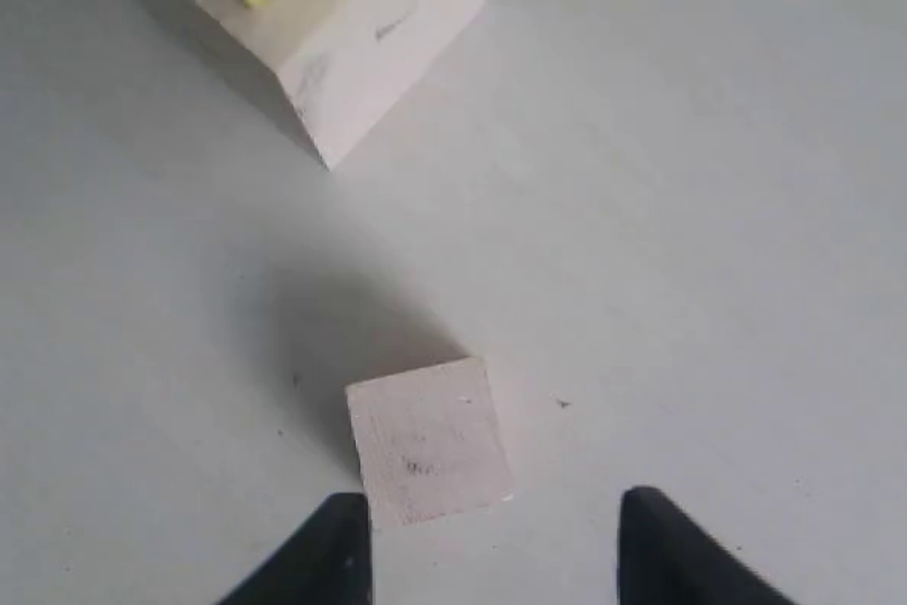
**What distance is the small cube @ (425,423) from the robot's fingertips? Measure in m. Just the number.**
0.084

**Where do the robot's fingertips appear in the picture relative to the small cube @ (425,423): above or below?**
below

